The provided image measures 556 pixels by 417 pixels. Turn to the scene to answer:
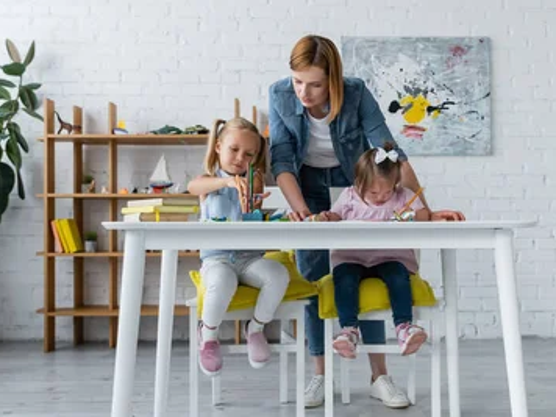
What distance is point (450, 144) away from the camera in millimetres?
3845

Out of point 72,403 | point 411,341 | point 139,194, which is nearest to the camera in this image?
point 411,341

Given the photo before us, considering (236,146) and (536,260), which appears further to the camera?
(536,260)

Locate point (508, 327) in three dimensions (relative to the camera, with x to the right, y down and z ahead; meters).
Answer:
(0.53, 0.27, 1.59)

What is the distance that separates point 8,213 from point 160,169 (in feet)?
3.07

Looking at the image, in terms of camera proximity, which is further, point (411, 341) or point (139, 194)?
point (139, 194)

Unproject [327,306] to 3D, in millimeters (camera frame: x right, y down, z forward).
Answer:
(144, 286, 2042)

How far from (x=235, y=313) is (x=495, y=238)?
81 cm

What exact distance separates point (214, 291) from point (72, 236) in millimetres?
1986

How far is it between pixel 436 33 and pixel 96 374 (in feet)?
8.21

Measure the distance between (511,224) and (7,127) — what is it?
288cm

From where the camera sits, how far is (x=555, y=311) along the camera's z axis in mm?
3822

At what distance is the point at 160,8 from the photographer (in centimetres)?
396

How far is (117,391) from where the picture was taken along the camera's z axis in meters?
1.56

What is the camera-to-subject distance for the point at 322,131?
2.28 m

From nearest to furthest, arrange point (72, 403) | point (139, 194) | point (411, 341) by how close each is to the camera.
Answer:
point (411, 341)
point (72, 403)
point (139, 194)

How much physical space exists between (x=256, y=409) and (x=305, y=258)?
538 mm

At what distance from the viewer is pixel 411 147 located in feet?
12.7

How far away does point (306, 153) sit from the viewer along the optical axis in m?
2.33

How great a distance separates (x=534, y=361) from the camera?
314 cm

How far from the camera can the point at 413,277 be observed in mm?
2137

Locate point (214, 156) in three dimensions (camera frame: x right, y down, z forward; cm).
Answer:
(-19, -16, 217)

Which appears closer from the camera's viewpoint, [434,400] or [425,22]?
[434,400]
